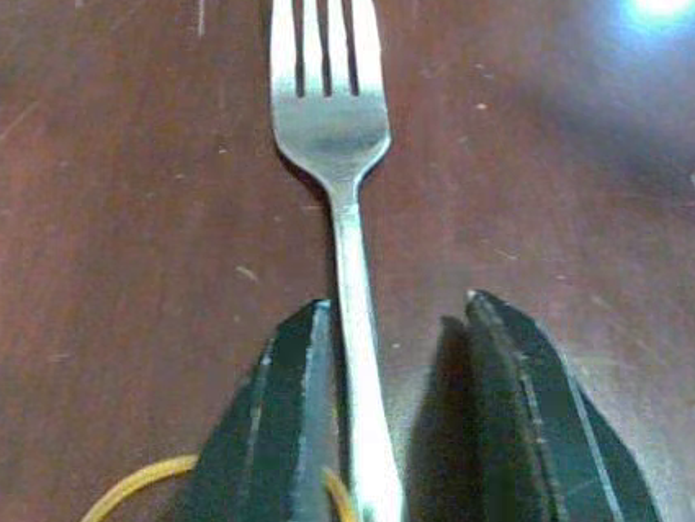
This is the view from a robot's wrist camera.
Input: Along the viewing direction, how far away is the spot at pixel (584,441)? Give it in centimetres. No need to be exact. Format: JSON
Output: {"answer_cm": 7}
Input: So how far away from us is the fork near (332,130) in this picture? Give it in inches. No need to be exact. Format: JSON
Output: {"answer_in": 5}
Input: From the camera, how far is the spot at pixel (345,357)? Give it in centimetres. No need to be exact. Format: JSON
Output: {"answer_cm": 11}
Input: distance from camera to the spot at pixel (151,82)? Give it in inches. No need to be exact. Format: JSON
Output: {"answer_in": 6}
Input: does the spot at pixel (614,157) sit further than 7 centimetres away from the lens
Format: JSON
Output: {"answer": true}
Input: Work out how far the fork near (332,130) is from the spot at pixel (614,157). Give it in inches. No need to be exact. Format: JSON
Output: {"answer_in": 2}
